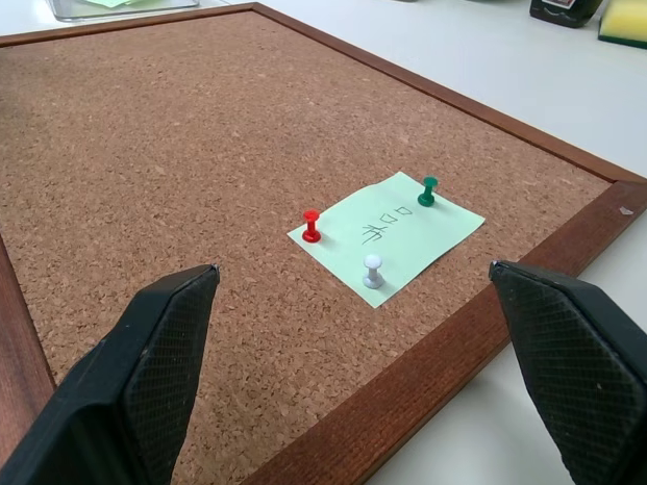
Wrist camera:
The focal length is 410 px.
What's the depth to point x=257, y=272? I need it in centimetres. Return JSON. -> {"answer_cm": 15.8}
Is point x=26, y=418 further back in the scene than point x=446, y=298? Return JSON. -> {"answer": false}
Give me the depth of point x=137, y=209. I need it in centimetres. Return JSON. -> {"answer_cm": 17.7}
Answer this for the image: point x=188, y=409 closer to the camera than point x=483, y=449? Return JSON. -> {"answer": true}
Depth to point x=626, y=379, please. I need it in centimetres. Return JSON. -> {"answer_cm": 6.1}
